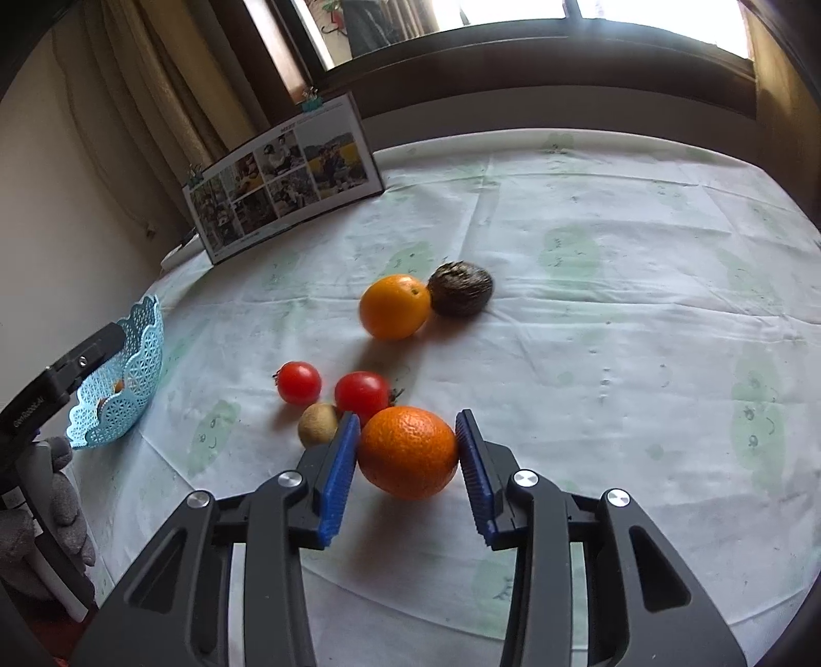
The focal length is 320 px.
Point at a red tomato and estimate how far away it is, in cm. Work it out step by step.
Position in the image: (362, 395)
Opposite edges: (339, 411), (383, 378)
Apparent size = √((383 - 339)² + (411 - 378)²) = 55 px
True size ≈ 2.7 cm
Distance from the camera = focal length × true size / apparent size = 320 × 2.7 / 55 = 15.7 cm
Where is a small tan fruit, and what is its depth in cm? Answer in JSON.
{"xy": [317, 424], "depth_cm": 14.2}
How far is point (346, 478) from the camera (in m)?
0.092
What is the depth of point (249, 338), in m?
0.250
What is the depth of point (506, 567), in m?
0.095
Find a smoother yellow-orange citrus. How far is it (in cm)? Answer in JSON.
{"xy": [394, 307], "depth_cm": 16.8}
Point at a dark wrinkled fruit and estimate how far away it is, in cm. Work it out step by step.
Position in the image: (461, 295)
Opposite edges: (460, 260), (460, 318)
Apparent size = 318 - 260 = 58 px
True size ≈ 3.5 cm
Distance from the camera = focal length × true size / apparent size = 320 × 3.5 / 58 = 19.3 cm
